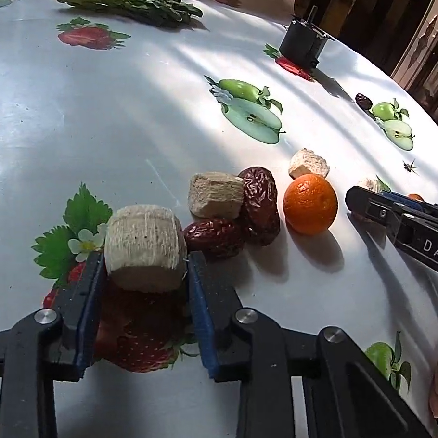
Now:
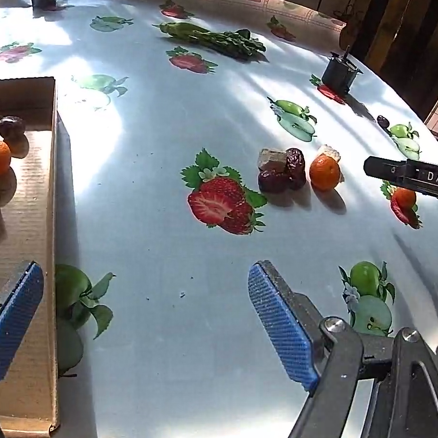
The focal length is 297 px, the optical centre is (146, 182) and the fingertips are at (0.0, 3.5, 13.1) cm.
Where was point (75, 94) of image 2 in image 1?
out of view
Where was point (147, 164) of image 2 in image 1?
out of view
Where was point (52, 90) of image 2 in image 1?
out of view
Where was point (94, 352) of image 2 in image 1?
out of view
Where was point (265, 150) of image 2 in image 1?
[201, 179]
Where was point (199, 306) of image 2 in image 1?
out of view
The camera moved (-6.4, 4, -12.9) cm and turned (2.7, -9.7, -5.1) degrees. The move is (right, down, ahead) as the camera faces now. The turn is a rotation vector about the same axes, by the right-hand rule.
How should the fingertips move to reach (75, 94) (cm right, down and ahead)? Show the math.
In image 1: out of view, so can't triangulate
Depth by eye ≈ 32.7 cm
Right of the camera ≈ -8.3 cm
Down from the camera ≈ -10.2 cm
Offset = (right, down, depth) − fingertips = (-8.3, -10.2, 32.7) − (0.0, 3.5, 13.1) = (-8.3, -13.7, 19.6) cm
Is that point where the fingertips would close? no
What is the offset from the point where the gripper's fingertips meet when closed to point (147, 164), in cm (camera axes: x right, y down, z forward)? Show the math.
In image 1: out of view, so can't triangulate
Depth by eye ≈ 26.6 cm
Right of the camera = (x − centre x) × depth ÷ focal length = (147 − 146) × 26.6 ÷ 297 = 0.1 cm
Down from the camera = (y − centre y) × depth ÷ focal length = (164 − 182) × 26.6 ÷ 297 = -1.6 cm
Offset = (right, down, depth) − fingertips = (0.1, -1.6, 26.6) − (0.0, 3.5, 13.1) = (0.1, -5.1, 13.5) cm
Is that point where the fingertips would close? no
